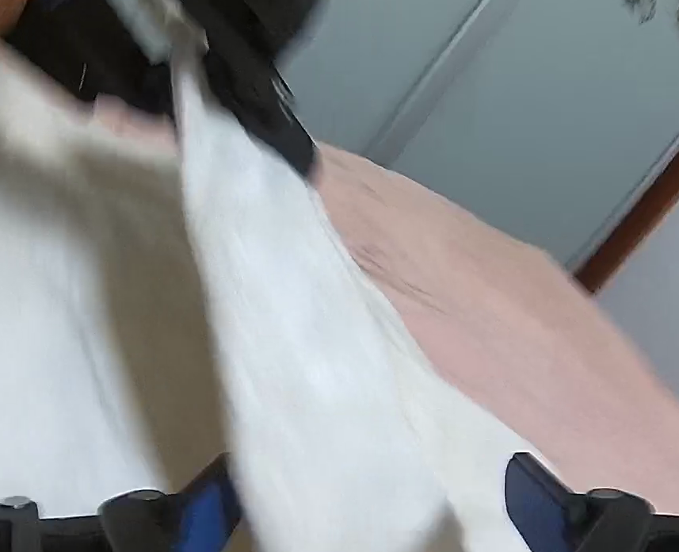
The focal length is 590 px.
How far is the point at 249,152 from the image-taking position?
193mm

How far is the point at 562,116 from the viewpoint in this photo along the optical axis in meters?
1.256

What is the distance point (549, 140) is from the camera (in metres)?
1.289

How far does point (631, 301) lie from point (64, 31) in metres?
1.773

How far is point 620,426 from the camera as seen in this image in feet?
1.545

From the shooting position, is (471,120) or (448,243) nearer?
(448,243)

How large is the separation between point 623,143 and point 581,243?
1.141 feet

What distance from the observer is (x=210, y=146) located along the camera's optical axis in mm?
180

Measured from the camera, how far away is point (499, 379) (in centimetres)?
40.3

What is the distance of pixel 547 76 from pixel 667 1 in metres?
0.384

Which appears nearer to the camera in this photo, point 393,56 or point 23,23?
point 23,23

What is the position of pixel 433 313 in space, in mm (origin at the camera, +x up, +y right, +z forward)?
(-27, 68, 432)

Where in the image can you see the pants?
(303, 350)

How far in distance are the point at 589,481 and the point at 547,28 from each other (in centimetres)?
97.4

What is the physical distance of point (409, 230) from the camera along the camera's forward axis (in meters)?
0.551

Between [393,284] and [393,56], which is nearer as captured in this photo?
[393,284]

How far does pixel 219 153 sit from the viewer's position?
182 mm

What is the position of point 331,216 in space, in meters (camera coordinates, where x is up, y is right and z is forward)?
(0.047, -0.006, 0.469)
